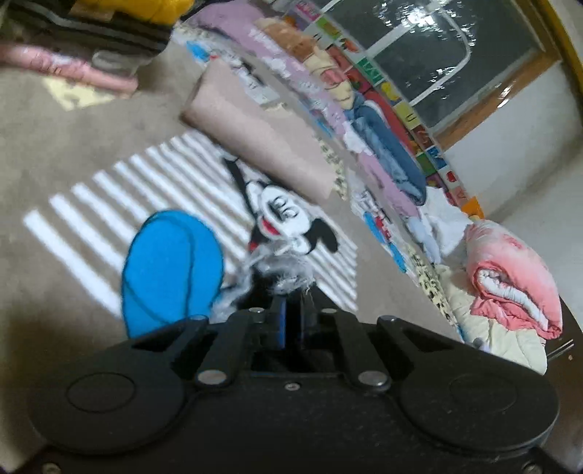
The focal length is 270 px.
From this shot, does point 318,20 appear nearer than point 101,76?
No

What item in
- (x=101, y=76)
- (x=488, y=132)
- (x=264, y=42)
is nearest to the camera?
(x=101, y=76)

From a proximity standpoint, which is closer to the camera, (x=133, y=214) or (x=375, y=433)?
(x=375, y=433)

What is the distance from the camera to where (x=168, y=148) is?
0.23 metres

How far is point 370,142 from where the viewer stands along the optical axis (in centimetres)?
109.7

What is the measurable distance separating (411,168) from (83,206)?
1.29m

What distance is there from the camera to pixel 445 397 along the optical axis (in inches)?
1.84

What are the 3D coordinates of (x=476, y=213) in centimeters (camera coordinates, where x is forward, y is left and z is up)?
(159.7, -129.7, 15.0)

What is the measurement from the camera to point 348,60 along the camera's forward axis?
1.27m

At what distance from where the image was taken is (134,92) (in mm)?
236

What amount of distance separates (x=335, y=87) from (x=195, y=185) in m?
1.06

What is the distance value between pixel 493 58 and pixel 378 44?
0.83 metres

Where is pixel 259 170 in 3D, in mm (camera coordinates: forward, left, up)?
(348, 43, 85)

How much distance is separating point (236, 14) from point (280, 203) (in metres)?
1.17

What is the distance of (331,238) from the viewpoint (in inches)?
15.29

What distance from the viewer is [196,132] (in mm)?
289

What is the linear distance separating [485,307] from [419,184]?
662mm

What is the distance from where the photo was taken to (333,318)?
0.10 meters

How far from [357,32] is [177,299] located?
1.67 meters

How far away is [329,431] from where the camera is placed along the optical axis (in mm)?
43

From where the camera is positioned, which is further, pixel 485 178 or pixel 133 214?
pixel 485 178

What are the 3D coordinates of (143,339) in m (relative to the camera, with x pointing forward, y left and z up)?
(0.073, 0.048, -0.034)

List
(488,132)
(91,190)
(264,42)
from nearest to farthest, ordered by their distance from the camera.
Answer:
(91,190), (264,42), (488,132)
